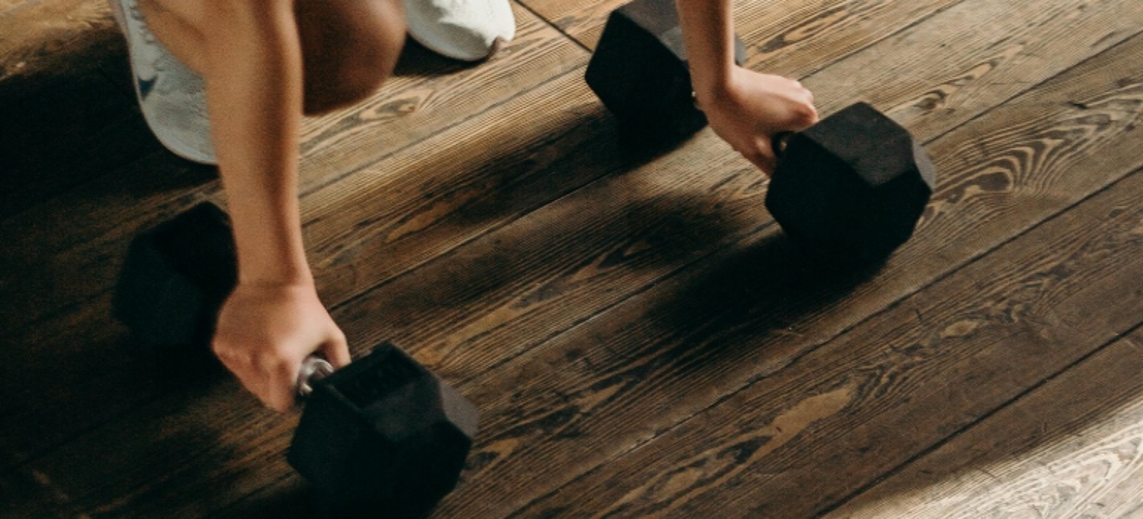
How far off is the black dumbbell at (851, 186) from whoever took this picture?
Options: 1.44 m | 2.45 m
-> 1.44 m
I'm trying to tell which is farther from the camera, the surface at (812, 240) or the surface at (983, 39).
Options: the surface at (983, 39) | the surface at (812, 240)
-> the surface at (983, 39)
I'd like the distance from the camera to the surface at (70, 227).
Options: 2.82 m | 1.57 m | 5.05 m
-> 1.57 m
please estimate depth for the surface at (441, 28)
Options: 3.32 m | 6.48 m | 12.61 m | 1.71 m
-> 1.71 m
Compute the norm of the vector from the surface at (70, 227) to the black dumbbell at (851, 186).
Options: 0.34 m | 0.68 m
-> 0.68 m
